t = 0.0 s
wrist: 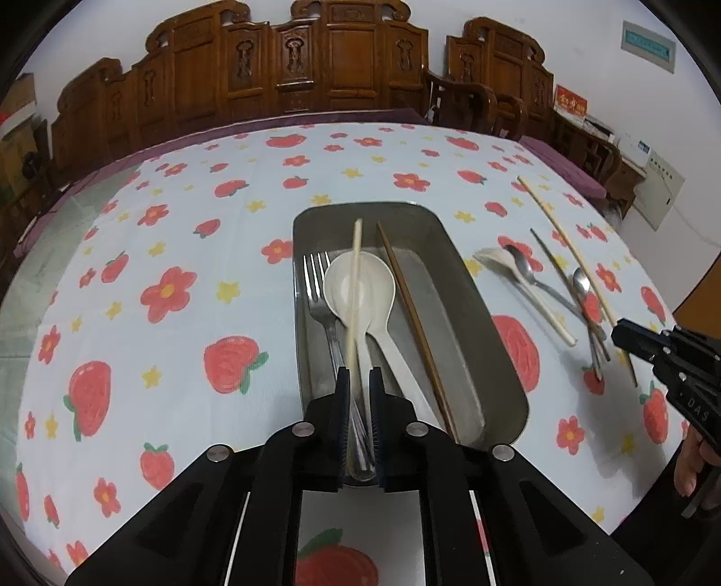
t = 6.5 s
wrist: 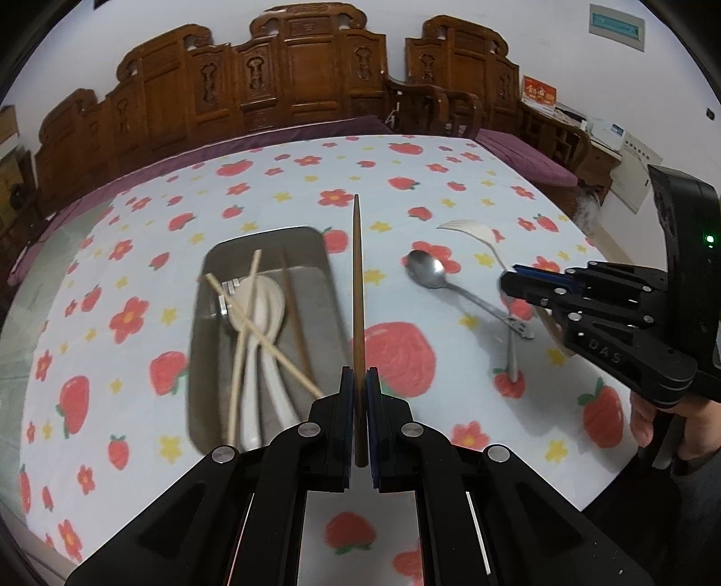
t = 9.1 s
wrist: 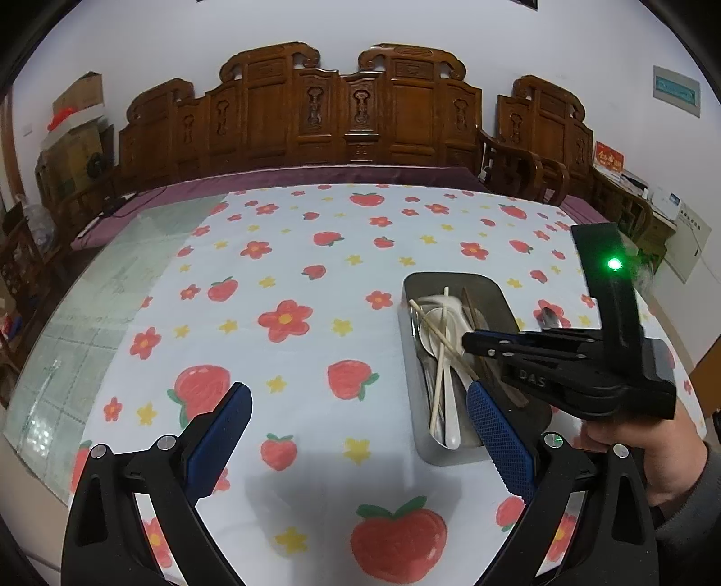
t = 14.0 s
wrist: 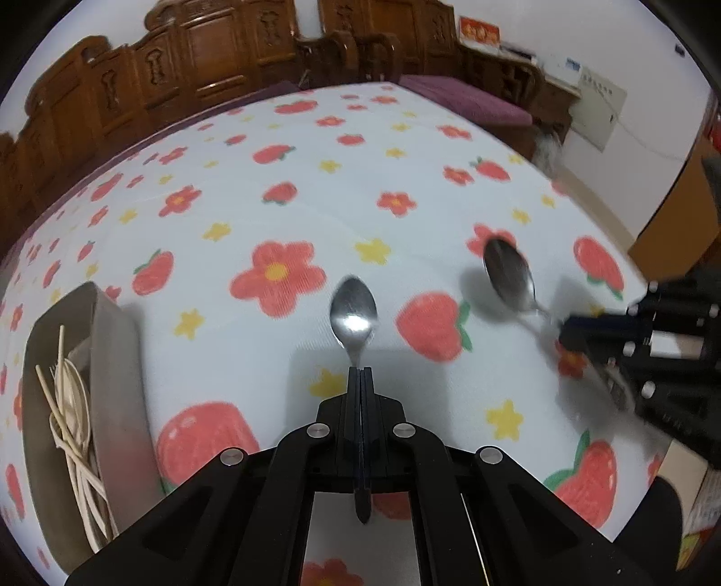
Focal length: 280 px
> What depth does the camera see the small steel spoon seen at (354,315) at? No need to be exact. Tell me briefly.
About 17 centimetres from the camera.
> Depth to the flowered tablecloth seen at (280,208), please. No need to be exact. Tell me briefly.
24 centimetres from the camera.
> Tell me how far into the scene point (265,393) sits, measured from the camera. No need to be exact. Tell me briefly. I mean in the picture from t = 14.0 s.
Its depth is about 15 centimetres.
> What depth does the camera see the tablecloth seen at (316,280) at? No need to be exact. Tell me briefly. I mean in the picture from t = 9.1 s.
About 40 centimetres.
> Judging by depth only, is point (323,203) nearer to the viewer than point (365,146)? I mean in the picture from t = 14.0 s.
yes
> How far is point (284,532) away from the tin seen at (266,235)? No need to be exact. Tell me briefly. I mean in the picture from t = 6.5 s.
I get 27 centimetres.
